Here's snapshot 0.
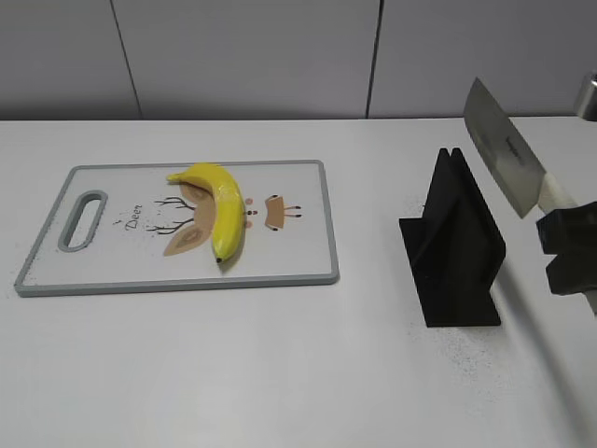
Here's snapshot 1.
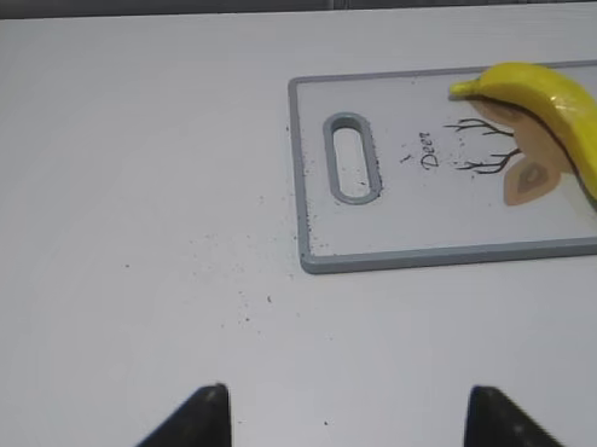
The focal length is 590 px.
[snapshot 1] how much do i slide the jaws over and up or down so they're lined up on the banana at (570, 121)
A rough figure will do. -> Right: 17cm, up: 2cm.
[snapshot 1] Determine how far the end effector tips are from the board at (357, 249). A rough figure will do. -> 30cm.
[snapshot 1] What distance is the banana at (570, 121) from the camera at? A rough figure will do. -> 45cm.
